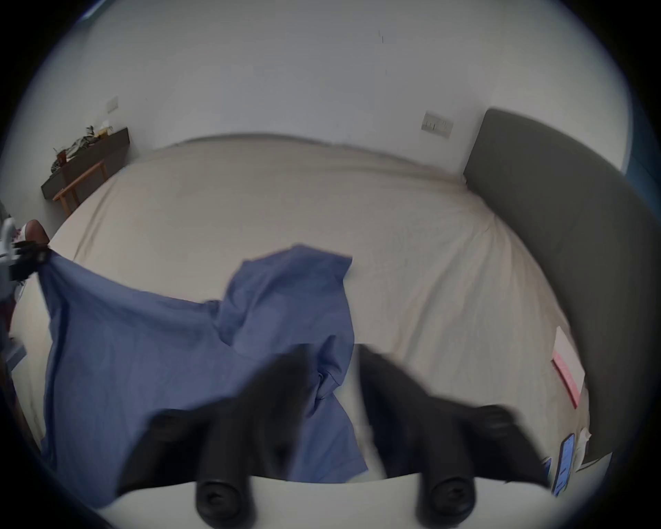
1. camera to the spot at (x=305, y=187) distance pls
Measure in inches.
18.8 inches
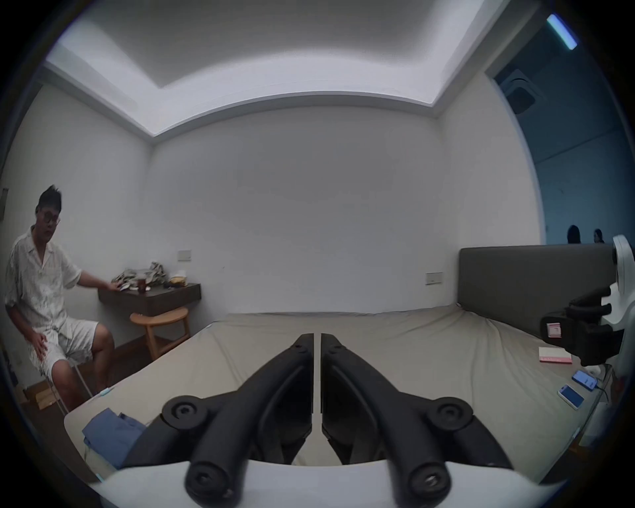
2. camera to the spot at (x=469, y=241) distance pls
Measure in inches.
49.3 inches
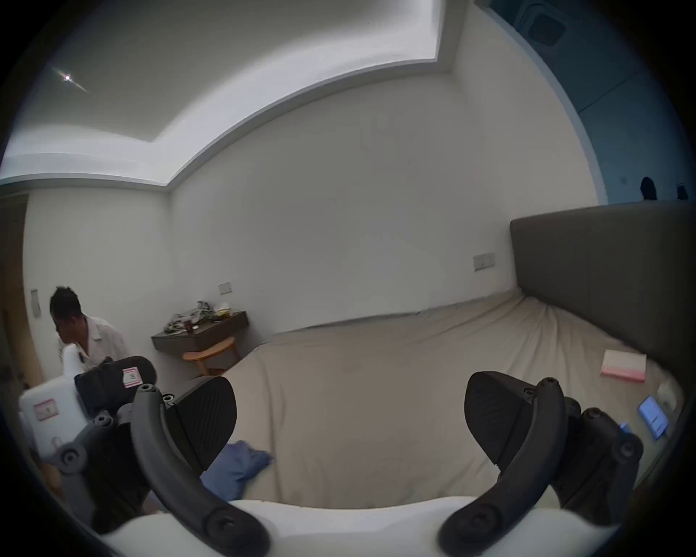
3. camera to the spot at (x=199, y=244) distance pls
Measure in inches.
68.9 inches
